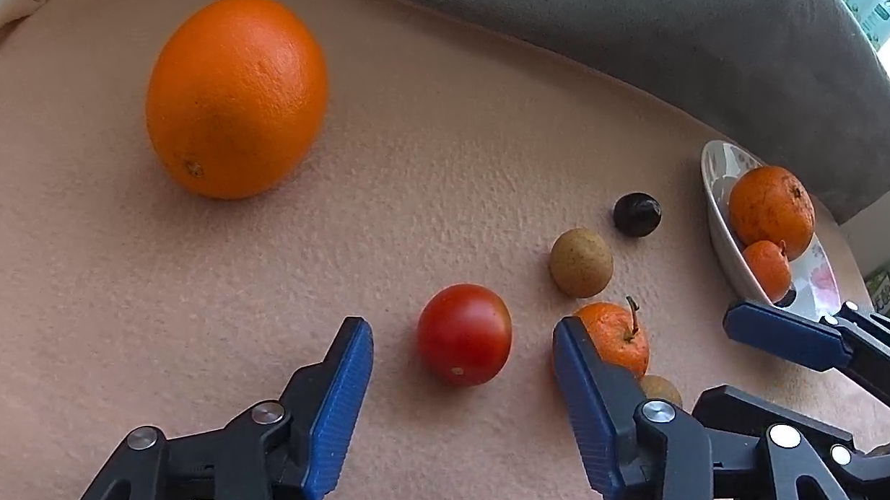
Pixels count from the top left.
Input: Depth reading at the dark fruit at column 634, row 213 (cm)?
Output: About 21.3 cm.
Input: Looking at the picture, what's the actual width of the red tomato at column 465, row 324 (cm)?
Output: About 2.9 cm.
Input: In this picture, how far from the camera is the red tomato at column 465, row 324 (cm)?
Output: About 12.8 cm.
